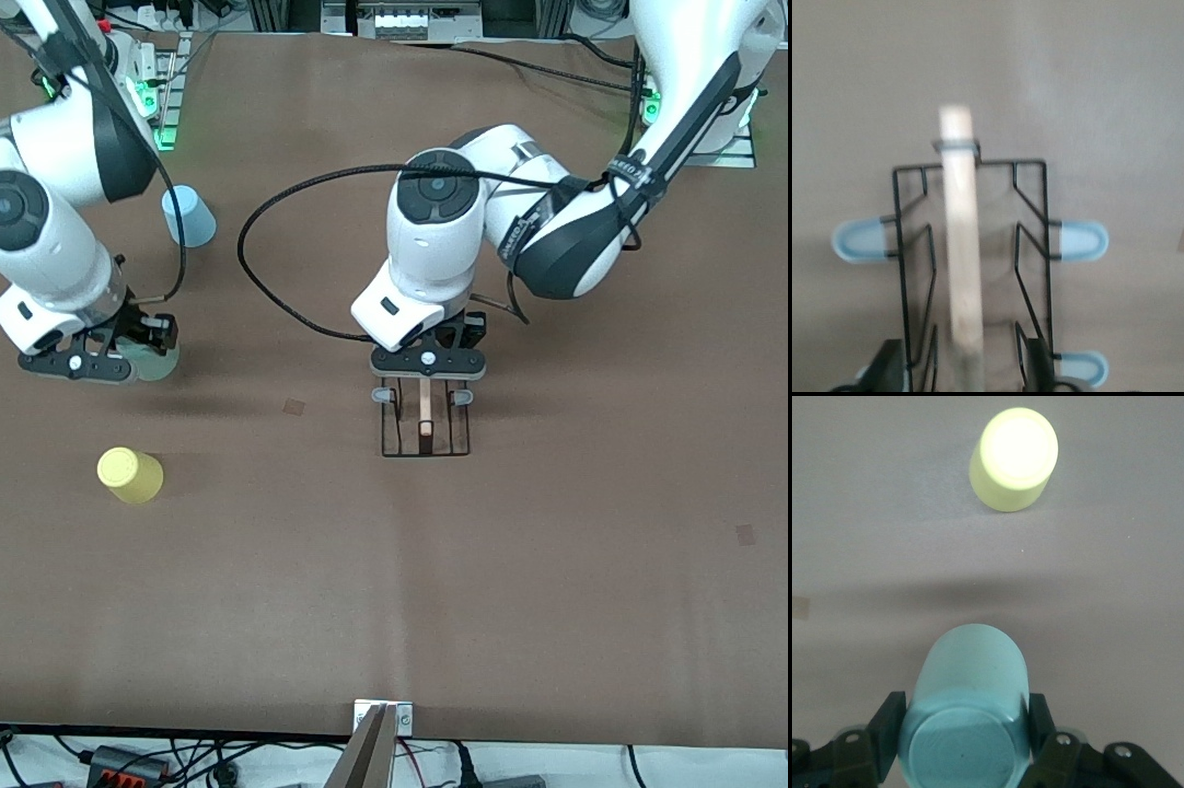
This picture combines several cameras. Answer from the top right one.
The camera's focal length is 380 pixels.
Q: Exercise: find the lateral displacement from the fingertips to the black cup holder at pixel <1049, 298>. In meters, please. Roughly is fine.
A: Right: 0.07 meters
Q: How far past the fingertips, in the pointing direction, is the black cup holder at pixel <1049, 298>, in meters? Roughly is fine.
A: Roughly 0.17 meters
